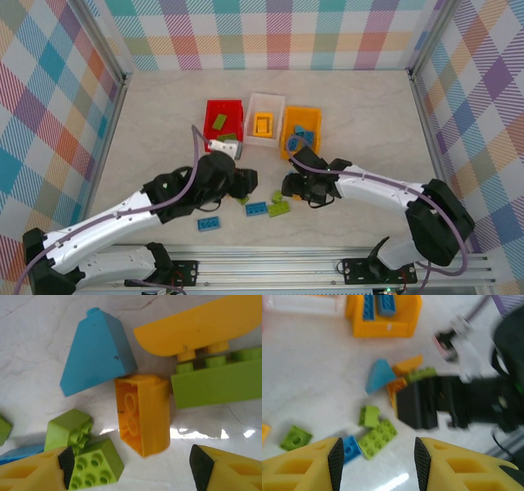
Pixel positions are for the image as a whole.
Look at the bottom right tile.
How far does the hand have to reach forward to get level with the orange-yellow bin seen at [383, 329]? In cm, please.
26.8 cm.
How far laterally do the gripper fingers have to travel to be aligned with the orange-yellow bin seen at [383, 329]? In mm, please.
10 mm right.
